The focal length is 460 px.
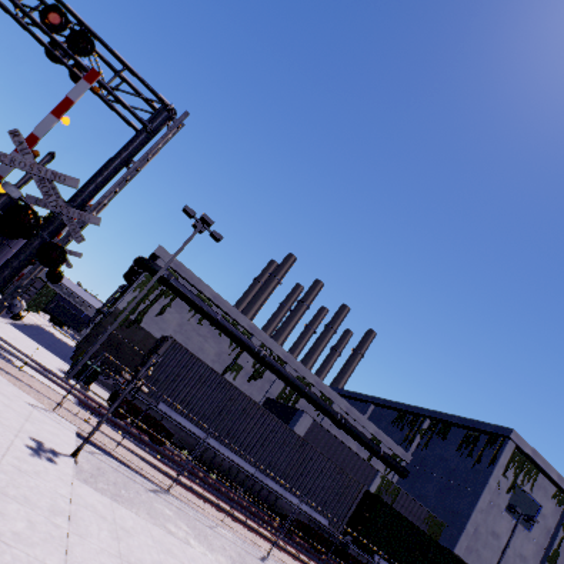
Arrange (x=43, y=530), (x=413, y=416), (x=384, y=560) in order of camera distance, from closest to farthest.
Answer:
(x=43, y=530), (x=384, y=560), (x=413, y=416)

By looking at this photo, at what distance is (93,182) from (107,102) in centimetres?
265

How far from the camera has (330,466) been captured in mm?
21608

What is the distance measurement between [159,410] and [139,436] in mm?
1335

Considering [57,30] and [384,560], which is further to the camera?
[384,560]

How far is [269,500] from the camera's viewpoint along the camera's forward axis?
20198mm

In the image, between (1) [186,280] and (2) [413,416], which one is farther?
(2) [413,416]

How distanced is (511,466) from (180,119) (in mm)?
37686

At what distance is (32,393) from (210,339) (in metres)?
25.1

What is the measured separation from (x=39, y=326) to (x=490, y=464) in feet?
142

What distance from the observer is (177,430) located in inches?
750

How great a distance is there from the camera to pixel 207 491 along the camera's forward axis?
17138mm

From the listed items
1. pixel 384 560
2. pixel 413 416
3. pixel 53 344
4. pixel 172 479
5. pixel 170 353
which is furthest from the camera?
pixel 413 416

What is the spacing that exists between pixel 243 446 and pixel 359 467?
1625 cm

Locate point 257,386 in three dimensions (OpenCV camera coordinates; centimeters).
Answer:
(-202, 916, 3893)

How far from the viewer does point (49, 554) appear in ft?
17.4

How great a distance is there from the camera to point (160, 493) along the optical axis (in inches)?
510

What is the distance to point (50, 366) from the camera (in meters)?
22.1

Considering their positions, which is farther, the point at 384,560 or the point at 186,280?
the point at 186,280

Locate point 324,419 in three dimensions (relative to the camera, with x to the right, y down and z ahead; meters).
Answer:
(3.98, 12.71, 40.87)

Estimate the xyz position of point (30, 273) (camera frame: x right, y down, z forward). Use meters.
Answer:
(-6.46, -0.15, 12.13)

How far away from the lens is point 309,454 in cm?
2125

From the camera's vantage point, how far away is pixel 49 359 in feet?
80.6
